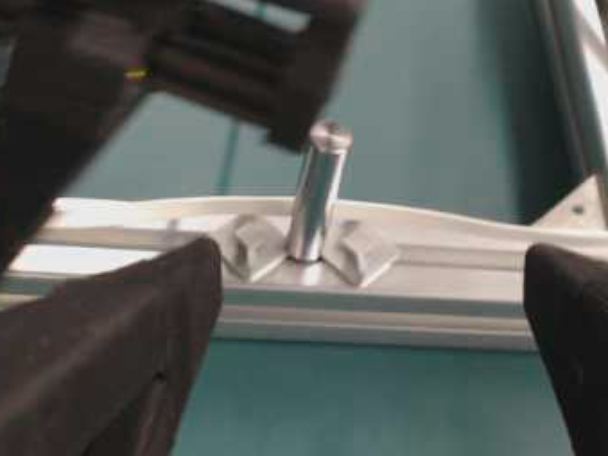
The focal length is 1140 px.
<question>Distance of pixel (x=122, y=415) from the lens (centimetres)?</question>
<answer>That's 13.9 cm.</answer>
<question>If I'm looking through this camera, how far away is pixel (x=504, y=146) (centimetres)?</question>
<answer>Depth: 43.4 cm.</answer>
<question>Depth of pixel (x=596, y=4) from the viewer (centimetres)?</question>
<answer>Close to 45.3 cm.</answer>
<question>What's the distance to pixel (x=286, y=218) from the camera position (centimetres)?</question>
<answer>Close to 35.2 cm.</answer>
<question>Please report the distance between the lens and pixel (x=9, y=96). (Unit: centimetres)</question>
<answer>Maybe 22.3 cm.</answer>
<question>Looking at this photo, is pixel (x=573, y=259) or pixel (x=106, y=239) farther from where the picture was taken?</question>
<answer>I'd go with pixel (x=106, y=239).</answer>
